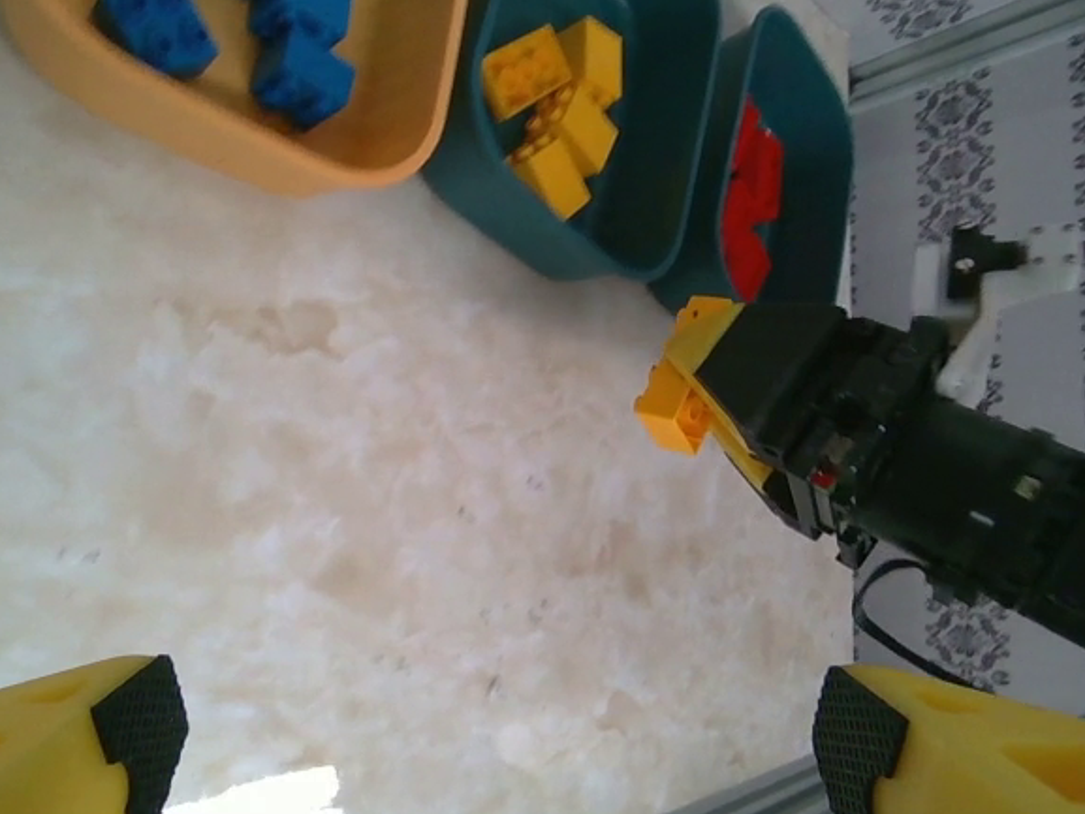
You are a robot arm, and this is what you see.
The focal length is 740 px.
**If the right half of the photo were blacked out, could you still see the blue lego at column 149, row 15?**
yes

**In this photo, which edge of the blue lego at column 149, row 15 faces toward the yellow brick at column 525, row 72: left or right?**
right

**A person faces the camera. To push the glossy square blue brick at column 303, row 81 toward the yellow brick at column 525, row 72, which way should they slide it, their left or right?**
left

**If a ripple spread out evenly in all directions from the camera, which object would it pass second, the yellow brick at column 525, row 72 or the blue lego at column 149, row 15?**
the yellow brick

